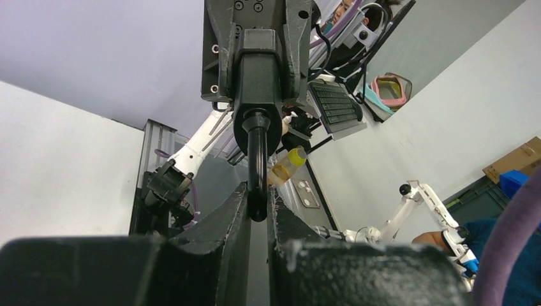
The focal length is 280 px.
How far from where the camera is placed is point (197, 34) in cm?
70.4

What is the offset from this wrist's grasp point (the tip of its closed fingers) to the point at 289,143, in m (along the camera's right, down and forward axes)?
(0.132, -0.100, 1.576)

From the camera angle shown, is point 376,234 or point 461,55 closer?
point 376,234

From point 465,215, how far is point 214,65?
86.18 inches

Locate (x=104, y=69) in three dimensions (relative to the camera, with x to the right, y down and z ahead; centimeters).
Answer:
(-42.7, -22.5, 70.9)

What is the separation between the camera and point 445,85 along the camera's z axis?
7.427 ft

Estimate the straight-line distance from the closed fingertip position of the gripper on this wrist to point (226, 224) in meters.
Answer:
0.06

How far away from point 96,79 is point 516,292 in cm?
133.1

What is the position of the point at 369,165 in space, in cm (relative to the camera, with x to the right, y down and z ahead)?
(94.6, 8.4, 258.9)

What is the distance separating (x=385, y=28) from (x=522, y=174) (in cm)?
159.7

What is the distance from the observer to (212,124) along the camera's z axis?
1.923ft

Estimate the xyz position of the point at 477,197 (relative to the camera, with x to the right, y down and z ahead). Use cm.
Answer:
(139.4, 27.3, 182.4)

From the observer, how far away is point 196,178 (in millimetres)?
817

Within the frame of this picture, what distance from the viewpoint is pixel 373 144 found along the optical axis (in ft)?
8.61

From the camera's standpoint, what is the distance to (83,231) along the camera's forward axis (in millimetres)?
528

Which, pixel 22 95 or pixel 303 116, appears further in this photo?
pixel 303 116

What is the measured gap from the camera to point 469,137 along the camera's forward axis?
200.2 centimetres

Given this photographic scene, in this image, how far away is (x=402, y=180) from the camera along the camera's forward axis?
2297mm

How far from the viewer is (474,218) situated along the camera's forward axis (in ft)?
5.89

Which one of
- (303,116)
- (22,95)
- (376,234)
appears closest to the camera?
(22,95)

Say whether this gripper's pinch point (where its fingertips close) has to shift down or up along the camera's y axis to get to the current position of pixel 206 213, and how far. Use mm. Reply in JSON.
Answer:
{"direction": "down", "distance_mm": 139}

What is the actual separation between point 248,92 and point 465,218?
221.1 centimetres

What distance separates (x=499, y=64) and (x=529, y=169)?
34.13 inches

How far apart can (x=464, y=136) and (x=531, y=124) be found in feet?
1.22

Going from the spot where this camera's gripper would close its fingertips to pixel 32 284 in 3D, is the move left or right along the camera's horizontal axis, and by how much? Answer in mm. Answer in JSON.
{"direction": "left", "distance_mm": 21}

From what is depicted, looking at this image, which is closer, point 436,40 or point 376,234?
point 376,234

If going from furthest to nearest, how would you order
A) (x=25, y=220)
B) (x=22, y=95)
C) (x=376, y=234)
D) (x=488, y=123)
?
(x=488, y=123), (x=376, y=234), (x=22, y=95), (x=25, y=220)
